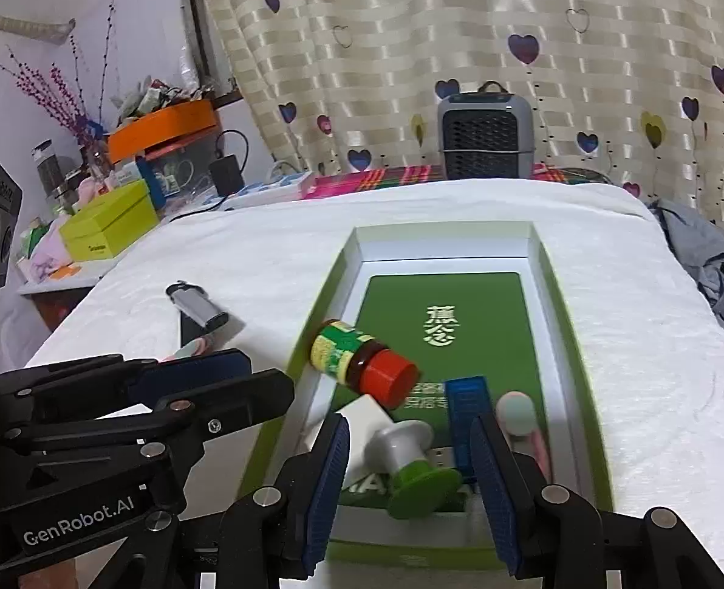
Estimate the depth separation of the orange box at (163, 129) relative to the grey heater at (485, 135). Tell me briefly.
Answer: Depth difference is 0.319 m.
Estimate the depth separation of the lime box at (109, 227) relative to the pink clip at (522, 418). Tell me briefly.
Answer: Depth difference is 0.472 m.
Estimate the depth separation of the red-capped bottle at (358, 360) relative to the grey-and-green stamp at (413, 464). Tell me briefly.
Answer: Depth difference is 0.052 m.
Estimate the depth separation of the silver lighter-like bar at (200, 306) relative to the green shallow box at (570, 348). Tell me briefly.
Answer: Depth difference is 0.118 m.
Estimate the depth separation of the spot at pixel (367, 146) relative to the spot at pixel (311, 521). Tell me briefly.
Answer: Depth difference is 0.652 m.
Estimate the depth separation of the spot at pixel (273, 310) relative to the spot at pixel (409, 407). Tell me briefly.
Answer: Depth difference is 0.112 m.
